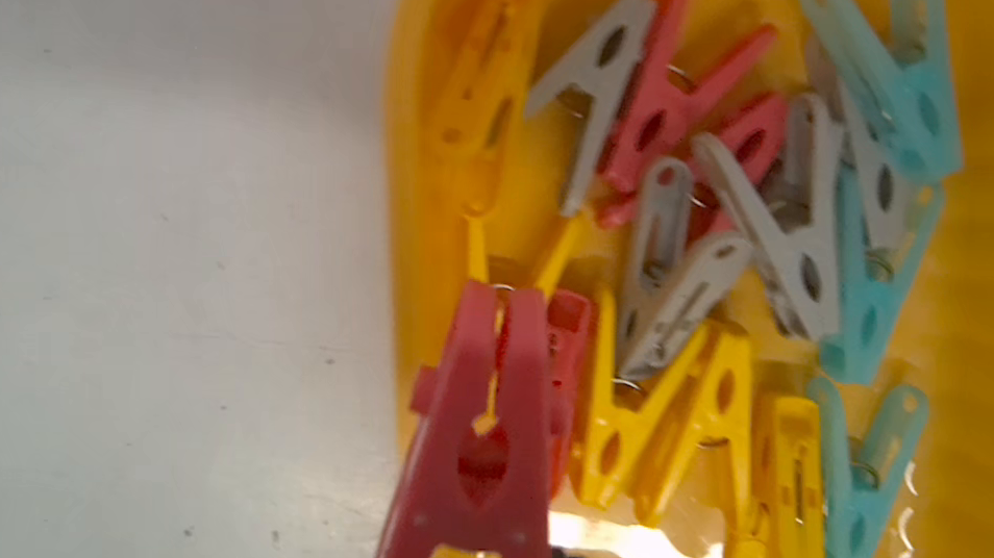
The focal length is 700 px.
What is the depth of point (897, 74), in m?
0.18
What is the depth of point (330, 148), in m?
0.18
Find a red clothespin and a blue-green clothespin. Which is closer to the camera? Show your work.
Red clothespin: pixel (475, 479), depth ≈ 8.8 cm
Blue-green clothespin: pixel (898, 75), depth ≈ 17.8 cm
Comparison: 8.8 < 17.8
Closer: red clothespin
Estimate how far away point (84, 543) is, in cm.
19.3
